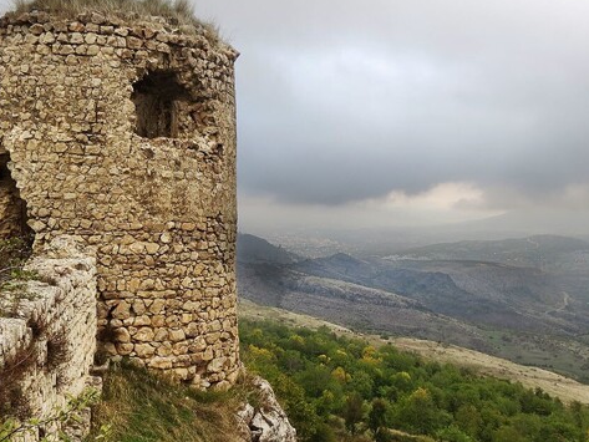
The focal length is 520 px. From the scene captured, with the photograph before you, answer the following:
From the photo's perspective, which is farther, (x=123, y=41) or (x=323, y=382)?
(x=323, y=382)

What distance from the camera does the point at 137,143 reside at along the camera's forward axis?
28.2 feet

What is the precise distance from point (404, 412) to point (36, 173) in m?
66.4

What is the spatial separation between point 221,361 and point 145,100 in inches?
200

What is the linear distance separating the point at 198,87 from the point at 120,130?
1.62 metres

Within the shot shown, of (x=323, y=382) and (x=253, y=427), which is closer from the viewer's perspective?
(x=253, y=427)

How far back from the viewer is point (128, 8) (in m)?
8.92

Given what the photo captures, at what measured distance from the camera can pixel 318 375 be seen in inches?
2821

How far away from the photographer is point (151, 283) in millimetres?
8369

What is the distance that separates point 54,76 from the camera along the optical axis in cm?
837

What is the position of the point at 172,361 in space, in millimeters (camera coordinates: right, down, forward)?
(-1977, 2311, 8371)

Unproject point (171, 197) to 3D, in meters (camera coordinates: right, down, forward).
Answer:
(-1.99, -0.35, 8.67)

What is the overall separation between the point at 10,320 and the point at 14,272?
5.99ft

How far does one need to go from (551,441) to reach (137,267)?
78.5 meters

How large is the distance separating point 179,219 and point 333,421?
5451cm

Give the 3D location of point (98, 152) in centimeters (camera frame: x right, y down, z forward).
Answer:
(-301, -102, 841)

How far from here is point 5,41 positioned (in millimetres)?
8471

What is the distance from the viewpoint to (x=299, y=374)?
234ft

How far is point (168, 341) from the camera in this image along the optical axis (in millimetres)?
8403

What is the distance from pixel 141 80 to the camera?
9376mm

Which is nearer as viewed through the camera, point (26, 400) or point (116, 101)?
point (26, 400)

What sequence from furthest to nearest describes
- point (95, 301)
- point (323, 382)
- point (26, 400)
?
point (323, 382)
point (95, 301)
point (26, 400)

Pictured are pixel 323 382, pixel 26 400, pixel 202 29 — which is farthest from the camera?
pixel 323 382
